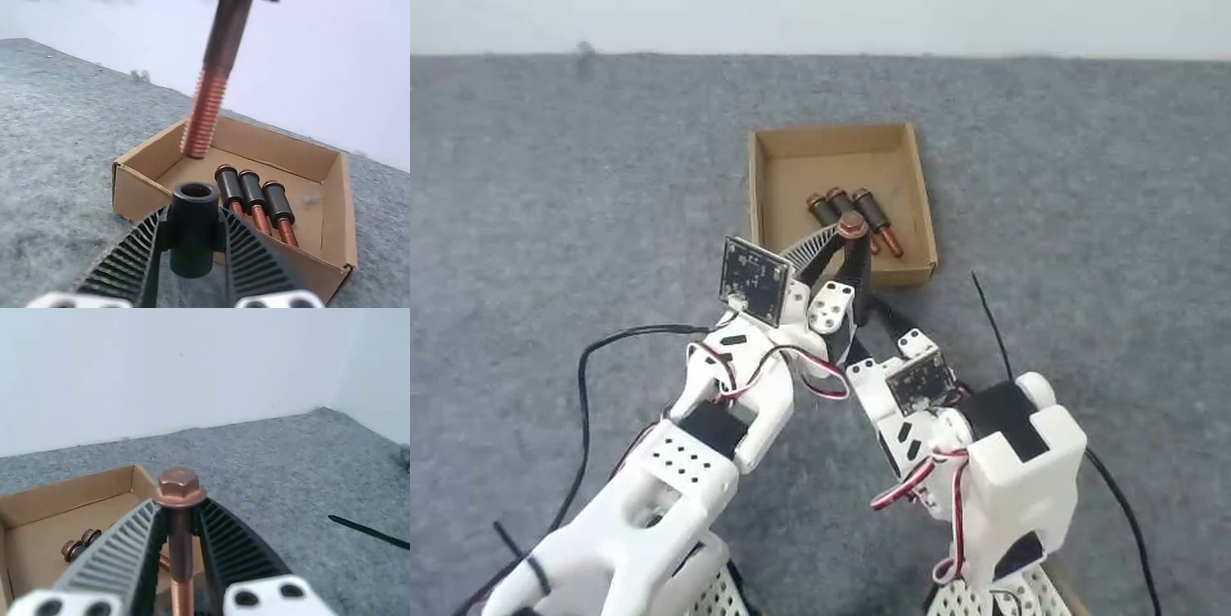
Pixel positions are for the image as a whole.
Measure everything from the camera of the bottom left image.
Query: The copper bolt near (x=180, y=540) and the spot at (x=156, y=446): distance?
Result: roughly 36.6 centimeters
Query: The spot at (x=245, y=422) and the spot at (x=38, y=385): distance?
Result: roughly 37.7 centimeters
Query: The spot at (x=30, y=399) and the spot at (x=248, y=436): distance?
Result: roughly 35.8 centimeters
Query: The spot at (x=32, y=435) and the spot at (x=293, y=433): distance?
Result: roughly 45.8 centimeters
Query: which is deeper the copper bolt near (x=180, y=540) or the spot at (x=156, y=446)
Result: the spot at (x=156, y=446)
